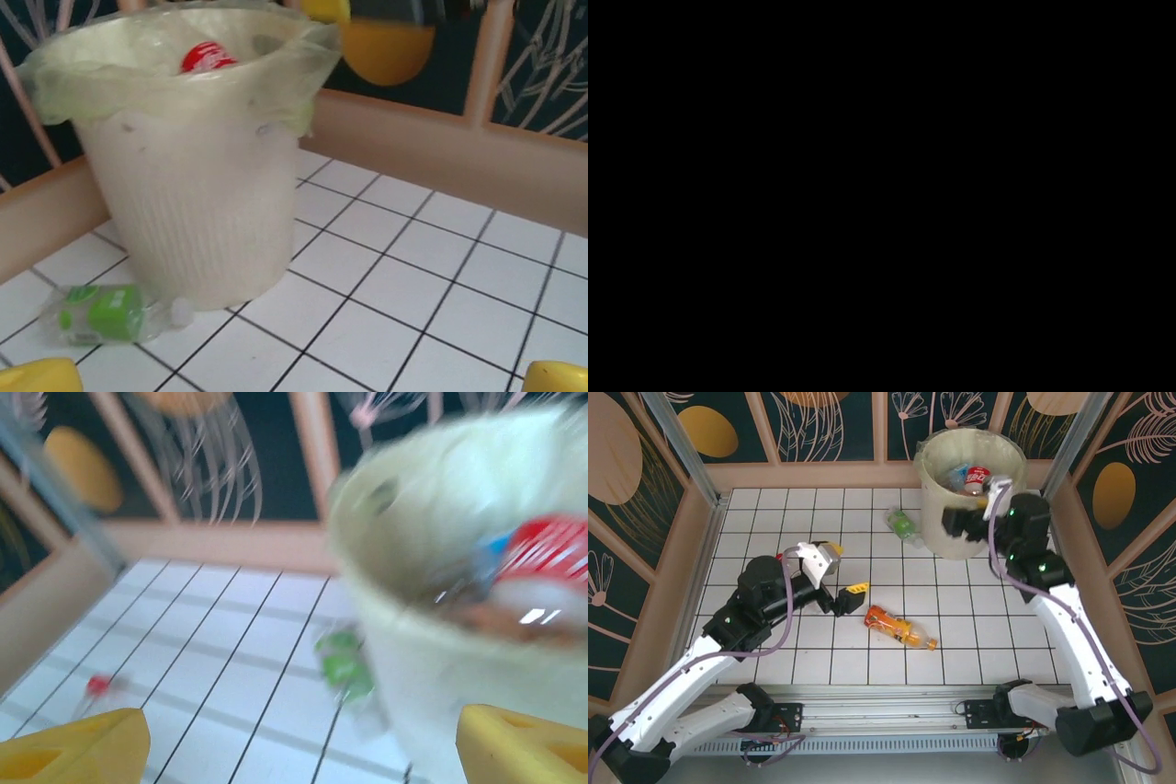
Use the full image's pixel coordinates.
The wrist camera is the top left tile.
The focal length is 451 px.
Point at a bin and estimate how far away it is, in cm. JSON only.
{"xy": [195, 205], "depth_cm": 44.6}
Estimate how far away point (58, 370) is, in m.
0.086
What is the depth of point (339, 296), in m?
0.567
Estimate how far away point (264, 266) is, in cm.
54.6
